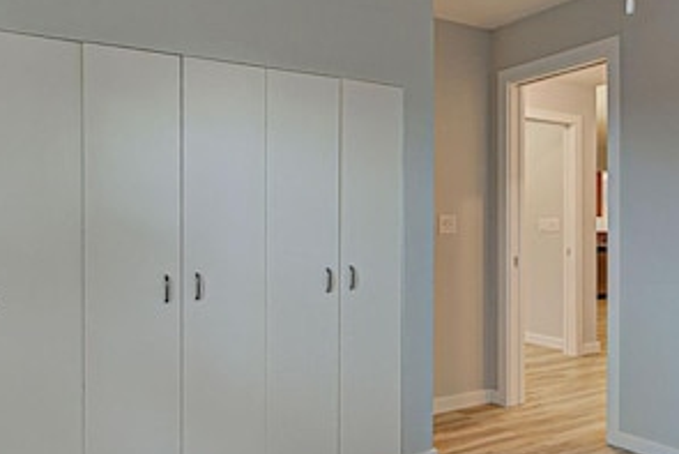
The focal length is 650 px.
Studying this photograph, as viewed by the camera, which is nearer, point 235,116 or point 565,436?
point 235,116

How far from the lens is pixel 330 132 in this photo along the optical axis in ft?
9.71

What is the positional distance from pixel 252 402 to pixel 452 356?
5.94 feet

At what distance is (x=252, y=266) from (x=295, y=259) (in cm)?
20

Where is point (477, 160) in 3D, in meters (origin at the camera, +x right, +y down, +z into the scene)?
(0.95, -0.45, 4.28)

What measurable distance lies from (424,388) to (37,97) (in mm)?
2054

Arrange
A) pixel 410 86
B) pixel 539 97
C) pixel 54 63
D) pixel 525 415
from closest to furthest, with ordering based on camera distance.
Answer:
1. pixel 54 63
2. pixel 410 86
3. pixel 525 415
4. pixel 539 97

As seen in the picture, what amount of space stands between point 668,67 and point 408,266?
1.67 metres

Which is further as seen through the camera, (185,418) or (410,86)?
(410,86)

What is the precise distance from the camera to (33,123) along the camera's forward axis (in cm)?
247

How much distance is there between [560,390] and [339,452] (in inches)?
89.0

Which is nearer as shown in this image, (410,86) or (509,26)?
(410,86)

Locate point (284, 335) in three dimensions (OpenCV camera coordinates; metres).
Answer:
(-0.21, 0.47, 2.86)

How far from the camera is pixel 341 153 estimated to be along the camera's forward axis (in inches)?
118

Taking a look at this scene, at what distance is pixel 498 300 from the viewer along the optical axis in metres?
4.23

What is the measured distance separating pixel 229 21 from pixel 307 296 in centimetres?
119

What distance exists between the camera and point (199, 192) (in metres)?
2.70

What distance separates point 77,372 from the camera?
8.24 feet

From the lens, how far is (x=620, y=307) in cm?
331

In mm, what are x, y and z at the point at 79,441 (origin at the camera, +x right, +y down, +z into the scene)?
(-904, 774, 2511)

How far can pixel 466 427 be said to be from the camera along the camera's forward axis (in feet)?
12.5

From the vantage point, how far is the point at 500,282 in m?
4.23

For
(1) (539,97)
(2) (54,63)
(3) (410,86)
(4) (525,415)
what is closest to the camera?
(2) (54,63)
